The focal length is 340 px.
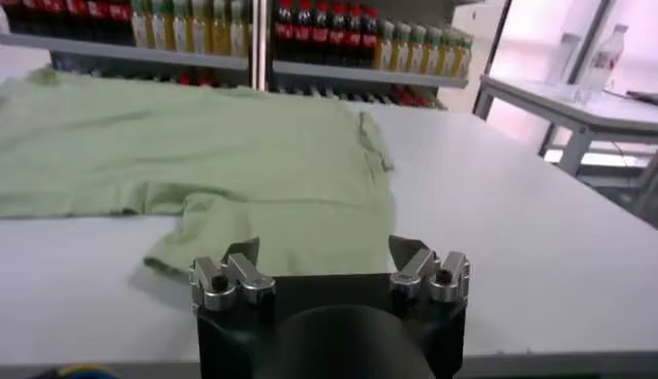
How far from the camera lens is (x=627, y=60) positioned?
2193 millimetres

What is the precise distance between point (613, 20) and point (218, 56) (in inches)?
92.90

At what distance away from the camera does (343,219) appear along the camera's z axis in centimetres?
31.9

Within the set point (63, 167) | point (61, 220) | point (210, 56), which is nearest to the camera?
point (61, 220)

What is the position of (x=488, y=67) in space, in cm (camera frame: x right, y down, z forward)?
(66.8, -52.7, 143.3)

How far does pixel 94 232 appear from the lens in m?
0.275

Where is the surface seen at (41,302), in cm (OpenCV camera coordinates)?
(-18.4, 7.0, 21.2)

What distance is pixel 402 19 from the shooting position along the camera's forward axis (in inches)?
67.04

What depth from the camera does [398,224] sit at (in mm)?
325

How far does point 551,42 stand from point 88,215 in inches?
103.61

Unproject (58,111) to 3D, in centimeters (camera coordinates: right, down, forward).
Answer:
(-37.2, -10.7, 45.2)

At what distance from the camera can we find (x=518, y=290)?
262 millimetres

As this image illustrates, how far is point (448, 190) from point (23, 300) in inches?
15.39

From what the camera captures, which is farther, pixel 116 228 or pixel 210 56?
pixel 210 56

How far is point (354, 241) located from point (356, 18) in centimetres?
133.6

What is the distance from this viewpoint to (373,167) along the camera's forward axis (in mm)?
429

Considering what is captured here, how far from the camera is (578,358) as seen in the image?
221 mm

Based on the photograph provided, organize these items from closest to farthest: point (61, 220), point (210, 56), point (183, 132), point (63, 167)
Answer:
point (61, 220)
point (63, 167)
point (183, 132)
point (210, 56)

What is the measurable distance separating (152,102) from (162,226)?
12.75 inches

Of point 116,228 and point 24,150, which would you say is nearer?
point 116,228

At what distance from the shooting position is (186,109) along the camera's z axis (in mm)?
532

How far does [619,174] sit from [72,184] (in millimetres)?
3400

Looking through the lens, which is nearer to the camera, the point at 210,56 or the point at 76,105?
the point at 76,105
